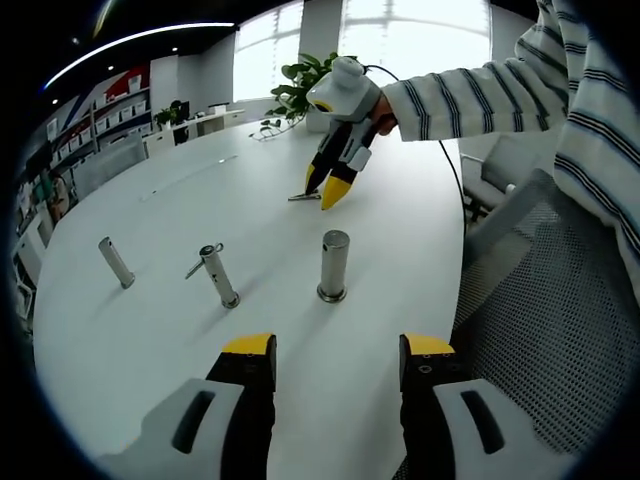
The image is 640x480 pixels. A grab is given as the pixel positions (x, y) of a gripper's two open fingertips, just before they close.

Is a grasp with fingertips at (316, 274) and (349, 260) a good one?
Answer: Yes

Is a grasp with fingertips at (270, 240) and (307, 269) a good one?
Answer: No

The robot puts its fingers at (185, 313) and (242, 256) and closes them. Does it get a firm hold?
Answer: Yes

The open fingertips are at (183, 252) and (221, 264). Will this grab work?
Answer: No

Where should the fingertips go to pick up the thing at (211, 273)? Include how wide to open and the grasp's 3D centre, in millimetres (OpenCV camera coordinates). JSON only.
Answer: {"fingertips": [[203, 267], [238, 289]], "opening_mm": 45, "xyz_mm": [-93, 27, 153]}

